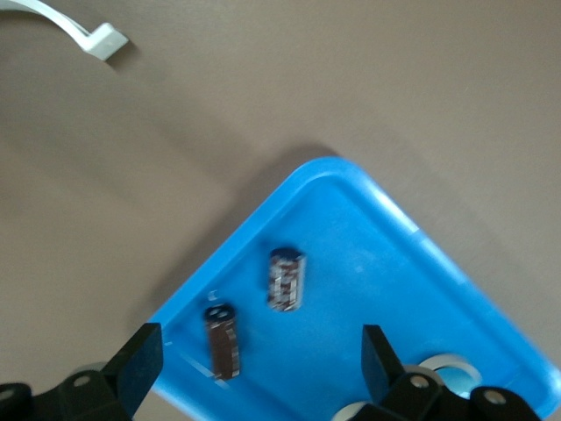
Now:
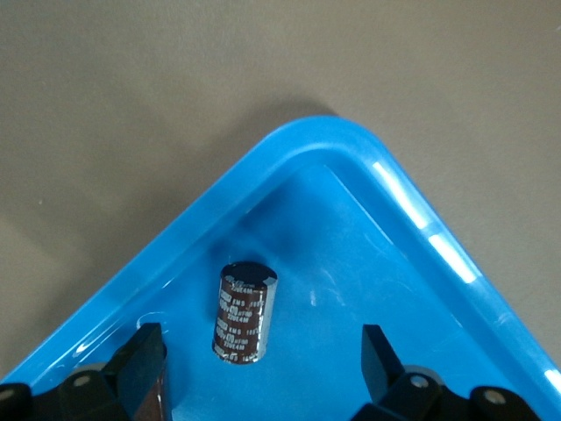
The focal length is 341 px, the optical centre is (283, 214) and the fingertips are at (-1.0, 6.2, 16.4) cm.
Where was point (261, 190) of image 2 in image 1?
[292, 203]
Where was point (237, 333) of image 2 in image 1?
[282, 291]
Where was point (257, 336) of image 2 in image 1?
[295, 293]
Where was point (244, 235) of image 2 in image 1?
[281, 230]
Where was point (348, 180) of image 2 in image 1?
[345, 192]
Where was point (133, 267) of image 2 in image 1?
[211, 261]
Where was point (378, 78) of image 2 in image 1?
[358, 127]
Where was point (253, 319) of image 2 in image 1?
[292, 282]
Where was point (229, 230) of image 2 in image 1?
[271, 229]
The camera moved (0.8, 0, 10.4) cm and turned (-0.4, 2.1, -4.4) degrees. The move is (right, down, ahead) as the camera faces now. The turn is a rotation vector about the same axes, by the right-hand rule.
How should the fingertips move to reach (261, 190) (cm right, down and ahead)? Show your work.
Same point in image 1: (292, 203)
Lens distortion: small
Corrected for the turn = (292, 203) rotated by (0.4, -2.1, 4.4) degrees = (280, 201)
Disparity in x = 280 - 261 = 19 px
Pixels from centre = 280 - 283 = -3 px
Depth = (focal length * move right - pixels from centre * move ahead) / disparity = (341 * 0.8 - (-3) * 10.4) / 19 = (272.8 - (-31.2)) / 19 = 304 / 19 = 16.0 cm
Right of the camera = (x - centre x) * depth / focal length = (261 - 283) * 16.0 / 341 = -1.0 cm
Down from the camera = (y - centre y) * depth / focal length = (190 - 214) * 16.0 / 341 = -1.1 cm
Offset = (right, down, depth) - fingertips = (-1.0, -1.1, 16.0) - (-1.0, 6.2, 16.4) = (0.0, -7.3, -0.4) cm
Is that point where the fingertips would close? no
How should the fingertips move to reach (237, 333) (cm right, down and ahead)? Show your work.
Same point in image 1: (282, 291)
Lens distortion: small
Corrected for the turn = (282, 291) rotated by (0.4, -2.1, 4.4) degrees = (264, 288)
Disparity in y = 288 - 333 = -45 px
Pixels from centre = 288 - 214 = 74 px
Depth = (focal length * move down - pixels from centre * move ahead) / disparity = (341 * 0 - 74 * 10.4) / (-45) = (0 - 769.6) / (-45) = -769.6 / (-45) = 17.1 cm
Right of the camera = (x - centre x) * depth / focal length = (237 - 283) * 17.1 / 341 = -2.3 cm
Down from the camera = (y - centre y) * depth / focal length = (333 - 214) * 17.1 / 341 = 6.0 cm
Offset = (right, down, depth) - fingertips = (-2.3, 6.0, 17.1) - (-1.0, 6.2, 16.4) = (-1.3, -0.2, 0.7) cm
Is that point where the fingertips would close? maybe
